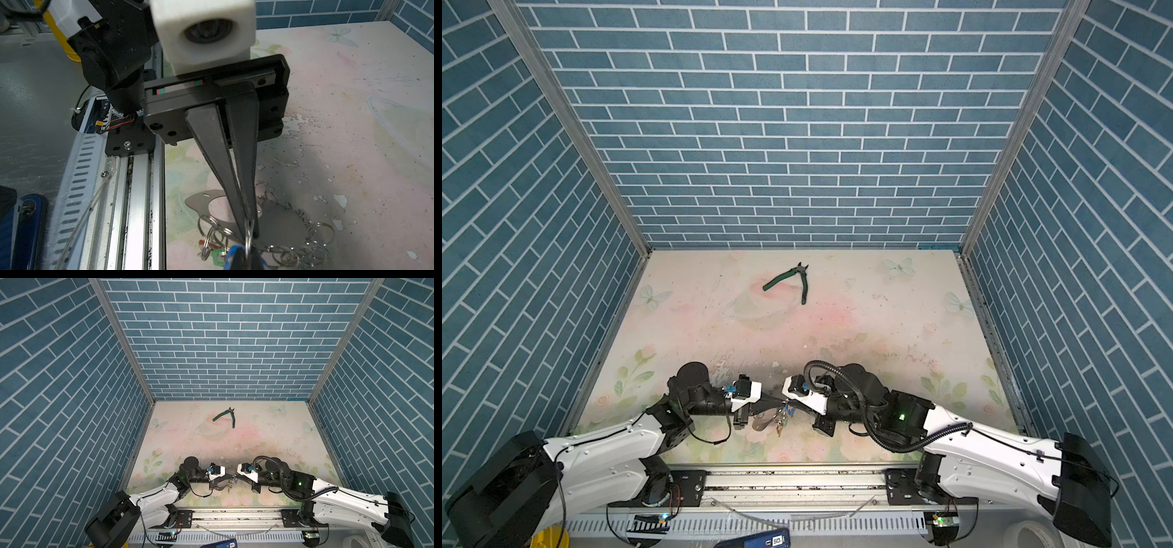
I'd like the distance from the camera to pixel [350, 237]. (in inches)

Maybe 9.7 inches.

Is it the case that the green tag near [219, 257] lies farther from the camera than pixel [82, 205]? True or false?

false

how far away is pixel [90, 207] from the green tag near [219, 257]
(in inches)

My estimate is 7.3 inches.

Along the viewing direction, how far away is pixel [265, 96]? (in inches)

Somewhere near 5.9 inches.

